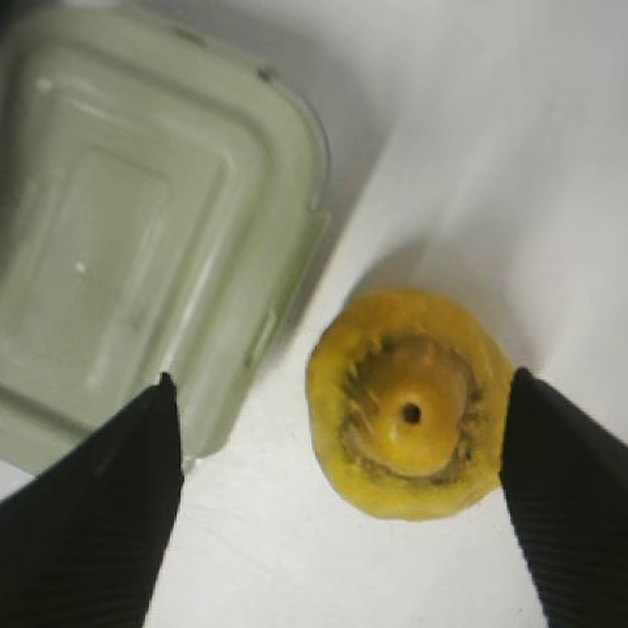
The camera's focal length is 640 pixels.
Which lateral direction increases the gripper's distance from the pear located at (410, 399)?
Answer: Left
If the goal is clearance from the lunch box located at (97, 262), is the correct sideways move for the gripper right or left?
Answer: Right
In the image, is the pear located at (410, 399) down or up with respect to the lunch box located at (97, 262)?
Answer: Down
